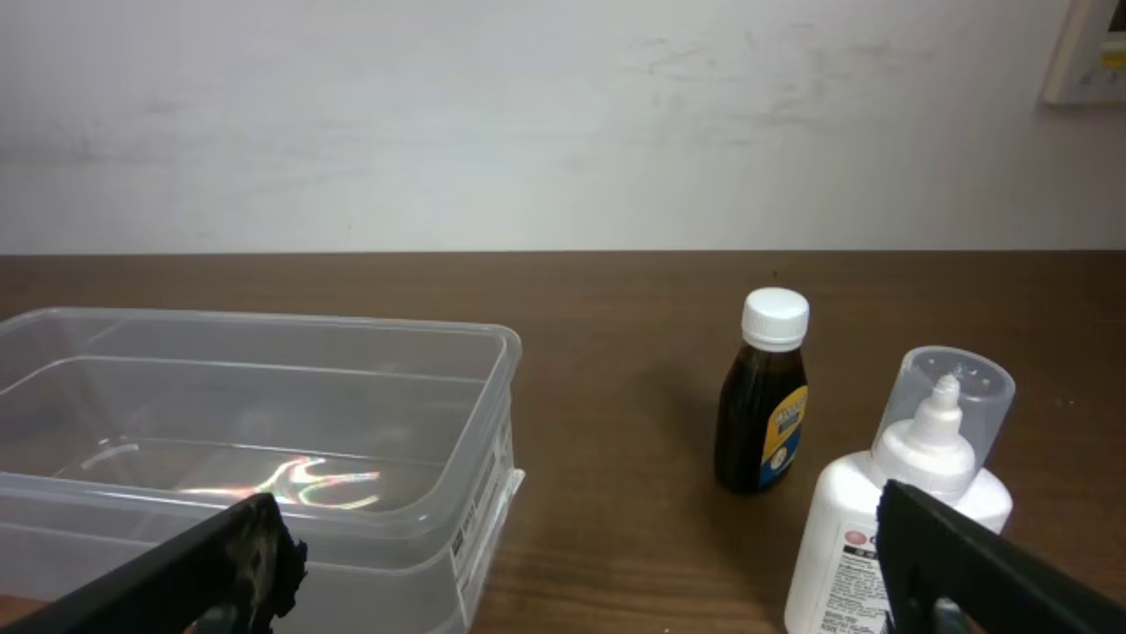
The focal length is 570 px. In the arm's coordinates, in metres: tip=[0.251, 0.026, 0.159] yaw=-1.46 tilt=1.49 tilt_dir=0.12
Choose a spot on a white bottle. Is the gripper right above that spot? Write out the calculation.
White bottle: pixel (848, 513)
Where the gripper would land: below the picture
Error right in the picture ~ 0.095 m
Error up in the picture ~ 0.073 m
Picture right, in the arm's axes = (cos(yaw), sin(yaw)) = (cos(-1.46), sin(-1.46)) = (0.111, -0.994)
Picture up, in the arm's axes = (-sin(yaw), cos(yaw)) = (0.994, 0.111)
Move = error right * picture right + error up * picture up = 0.095 * (0.111, -0.994) + 0.073 * (0.994, 0.111) = (0.083, -0.086) m
Target = tip + move = (0.251, 0.026) + (0.083, -0.086) = (0.334, -0.060) m
Distance to move = sqrt(0.083**2 + (-0.086)**2) = 0.120 m
Lined up (within 0.02 m)? 0.120 >= 0.02, so no
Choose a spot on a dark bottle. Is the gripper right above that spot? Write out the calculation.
Dark bottle: pixel (764, 397)
Where the gripper would land: below the picture
Error right in the picture ~ 0.096 m
Error up in the picture ~ 0.166 m
Picture right, in the arm's axes = (cos(yaw), sin(yaw)) = (cos(-1.46), sin(-1.46)) = (0.111, -0.994)
Picture up, in the arm's axes = (-sin(yaw), cos(yaw)) = (0.994, 0.111)
Move = error right * picture right + error up * picture up = 0.096 * (0.111, -0.994) + 0.166 * (0.994, 0.111) = (0.176, -0.077) m
Target = tip + move = (0.251, 0.026) + (0.176, -0.077) = (0.427, -0.051) m
Distance to move = sqrt(0.176**2 + (-0.077)**2) = 0.192 m
Lined up (within 0.02 m)? 0.192 >= 0.02, so no
